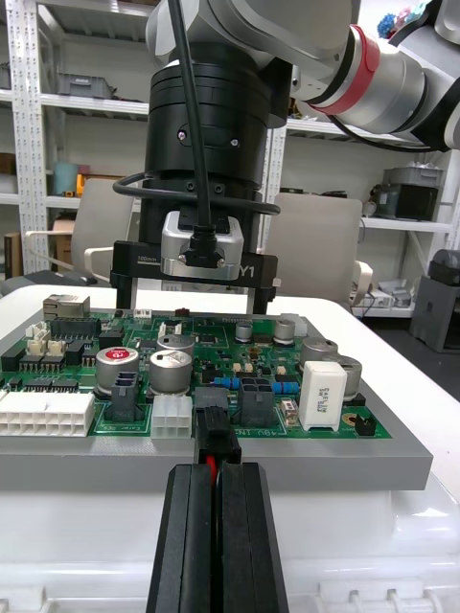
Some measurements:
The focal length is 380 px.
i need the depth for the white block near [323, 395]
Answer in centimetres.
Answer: Approximately 14.3 centimetres.
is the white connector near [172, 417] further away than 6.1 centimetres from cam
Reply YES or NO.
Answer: YES.
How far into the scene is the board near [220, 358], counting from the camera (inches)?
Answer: Approximately 8.1 inches.
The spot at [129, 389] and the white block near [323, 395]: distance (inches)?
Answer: Approximately 2.9 inches.
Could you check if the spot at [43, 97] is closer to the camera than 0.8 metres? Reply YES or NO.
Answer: NO.
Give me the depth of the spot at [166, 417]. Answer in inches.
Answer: Approximately 5.3 inches.
